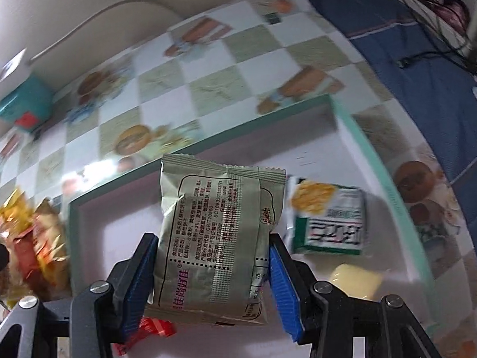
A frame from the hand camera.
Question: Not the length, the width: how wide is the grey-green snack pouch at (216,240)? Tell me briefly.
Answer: Maybe 49 millimetres.

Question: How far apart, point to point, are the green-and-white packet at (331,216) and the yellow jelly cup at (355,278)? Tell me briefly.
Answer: Close to 50 millimetres.

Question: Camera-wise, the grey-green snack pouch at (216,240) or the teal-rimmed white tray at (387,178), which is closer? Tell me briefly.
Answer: The grey-green snack pouch is closer to the camera.

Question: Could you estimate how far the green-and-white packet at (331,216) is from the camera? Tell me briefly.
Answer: The camera is 170 millimetres from the green-and-white packet at (331,216).

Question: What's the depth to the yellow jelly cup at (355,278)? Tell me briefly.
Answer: Estimated at 144 millimetres.

